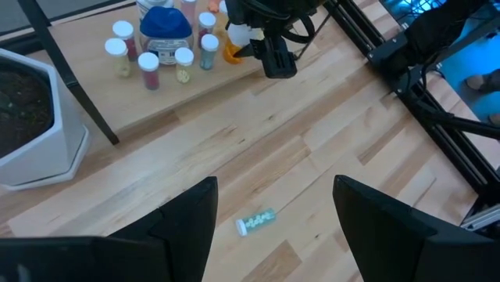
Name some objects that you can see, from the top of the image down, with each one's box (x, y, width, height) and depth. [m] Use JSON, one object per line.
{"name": "blue-lidded plastic jar", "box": [140, 6, 53, 59], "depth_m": 0.344}
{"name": "small vial with white cap", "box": [198, 12, 18, 36], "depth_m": 0.395}
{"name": "small vial with white cap", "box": [112, 20, 26, 41], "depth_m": 0.348}
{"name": "small vial with white cap", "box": [200, 34, 19, 36], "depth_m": 0.384}
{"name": "small vial with white cap", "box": [105, 38, 25, 40], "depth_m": 0.338}
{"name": "small vial with white cap", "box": [175, 47, 19, 37], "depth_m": 0.363}
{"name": "white plant pot", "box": [0, 49, 90, 141], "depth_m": 0.301}
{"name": "small vial with white cap", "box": [138, 52, 21, 38], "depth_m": 0.346}
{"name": "teal glitter vial", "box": [236, 208, 40, 29], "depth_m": 0.396}

